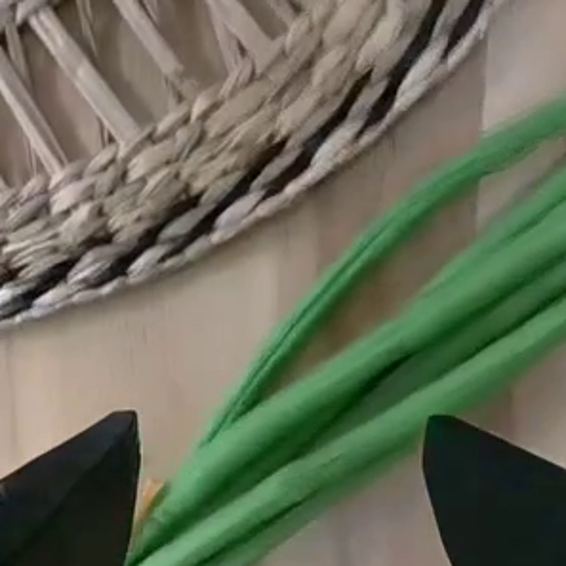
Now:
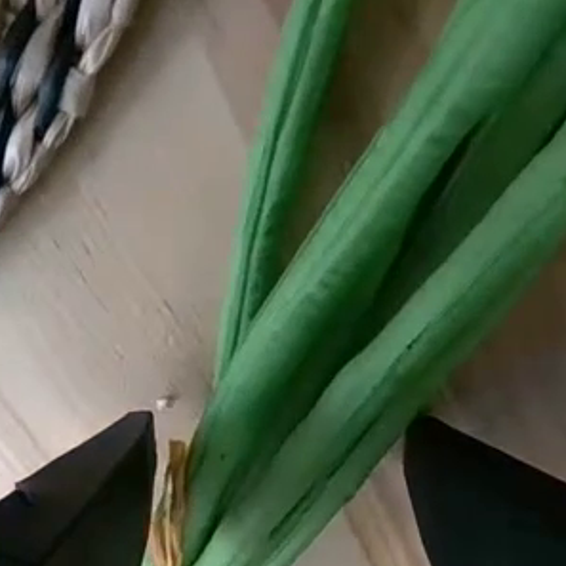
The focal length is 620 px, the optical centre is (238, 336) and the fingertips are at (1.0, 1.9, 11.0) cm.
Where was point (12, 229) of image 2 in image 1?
[102, 305]
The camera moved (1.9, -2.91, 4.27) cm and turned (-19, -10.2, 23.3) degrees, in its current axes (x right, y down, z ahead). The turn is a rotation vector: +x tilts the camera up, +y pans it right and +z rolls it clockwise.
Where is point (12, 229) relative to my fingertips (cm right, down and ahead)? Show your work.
Match in image 1: (102, 305)
Lens distortion: small
Corrected for the turn = (102, 305) rotated by (19, 10.2, -23.3) degrees = (164, 134)
Shift in x = 164 - 12 = 152 px
Pixels from centre = 164 - 238 = -74 px
Depth = (focal length * move right - pixels from centre * move ahead) / shift = (620 * 1.9 - (-74) * 4.27) / 152 = (1178 - (-315.98)) / 152 = 1493.98 / 152 = 9.8 cm
Right of the camera = (x - centre x) * depth / focal length = (12 - 238) * 9.8 / 620 = -3.6 cm
Down from the camera = (y - centre y) * depth / focal length = (229 - 336) * 9.8 / 620 = -1.7 cm
Offset = (right, down, depth) - fingertips = (-3.6, -1.7, 9.8) - (1.0, 1.9, 11.0) = (-4.6, -3.6, -1.2) cm
Would the fingertips close on that exact spot? no
